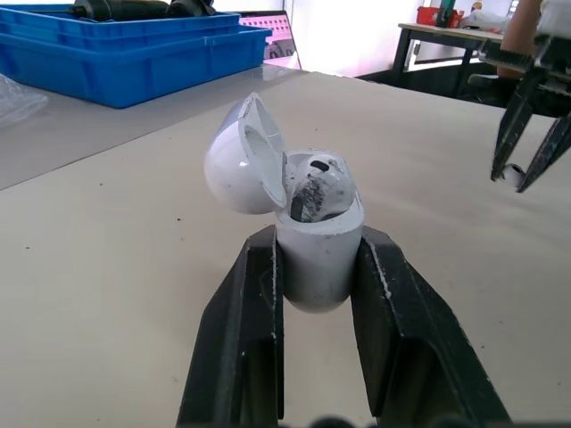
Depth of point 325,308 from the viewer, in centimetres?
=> About 8.4 centimeters.
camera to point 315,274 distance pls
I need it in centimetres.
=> About 7.7 centimeters.
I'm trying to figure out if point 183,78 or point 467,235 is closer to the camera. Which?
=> Point 467,235.
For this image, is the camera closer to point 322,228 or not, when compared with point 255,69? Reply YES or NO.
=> YES.
